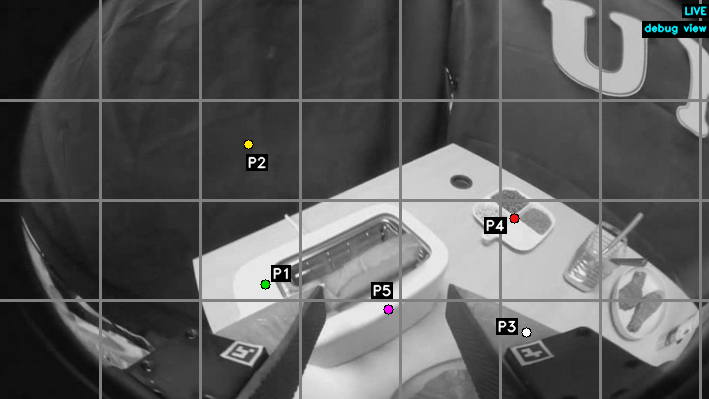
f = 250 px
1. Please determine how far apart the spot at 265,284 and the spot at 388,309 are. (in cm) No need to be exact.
11
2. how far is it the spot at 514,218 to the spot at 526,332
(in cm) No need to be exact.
42
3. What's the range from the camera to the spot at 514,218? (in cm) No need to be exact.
42
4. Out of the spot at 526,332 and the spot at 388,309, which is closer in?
spot at 526,332
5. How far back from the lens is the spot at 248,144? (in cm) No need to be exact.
51
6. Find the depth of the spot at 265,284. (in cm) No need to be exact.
21
